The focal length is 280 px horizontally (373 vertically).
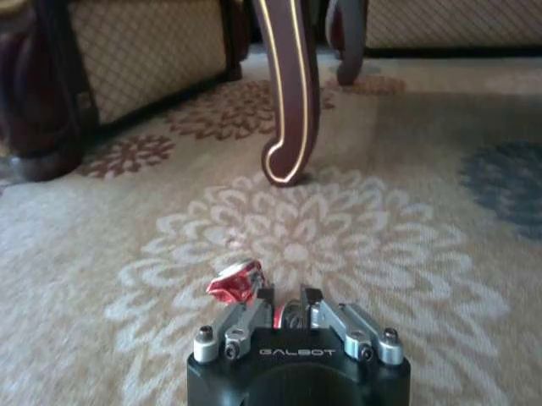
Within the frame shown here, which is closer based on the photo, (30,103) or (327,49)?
(30,103)

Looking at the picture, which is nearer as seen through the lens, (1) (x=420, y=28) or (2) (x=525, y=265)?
(2) (x=525, y=265)

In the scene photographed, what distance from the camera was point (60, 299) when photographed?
1.037ft

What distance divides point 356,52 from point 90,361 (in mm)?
1024

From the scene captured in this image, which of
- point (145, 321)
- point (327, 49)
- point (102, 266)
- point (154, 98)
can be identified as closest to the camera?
point (145, 321)

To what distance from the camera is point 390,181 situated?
47.9 cm

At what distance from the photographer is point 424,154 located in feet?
1.817

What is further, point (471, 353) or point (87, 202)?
point (87, 202)

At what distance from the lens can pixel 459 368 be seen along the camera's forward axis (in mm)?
235

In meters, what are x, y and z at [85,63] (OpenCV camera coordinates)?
(-0.414, -0.237, 0.594)

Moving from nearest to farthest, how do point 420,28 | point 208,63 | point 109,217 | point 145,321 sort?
point 145,321 < point 109,217 < point 208,63 < point 420,28

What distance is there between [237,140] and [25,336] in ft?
1.541

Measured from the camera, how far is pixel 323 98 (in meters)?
0.900

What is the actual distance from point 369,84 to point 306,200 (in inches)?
28.95

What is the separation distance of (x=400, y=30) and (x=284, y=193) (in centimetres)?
122.5

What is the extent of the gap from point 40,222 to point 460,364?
0.581m

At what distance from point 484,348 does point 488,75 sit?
3.626ft

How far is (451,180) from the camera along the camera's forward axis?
0.468m

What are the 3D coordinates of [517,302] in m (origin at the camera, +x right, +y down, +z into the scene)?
(0.246, 0.073, 0.281)

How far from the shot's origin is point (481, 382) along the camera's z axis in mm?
225

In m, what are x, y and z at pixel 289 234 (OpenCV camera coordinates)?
(0.019, 0.028, 0.384)

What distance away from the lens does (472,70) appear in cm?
111.9

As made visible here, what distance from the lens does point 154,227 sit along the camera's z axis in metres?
0.413
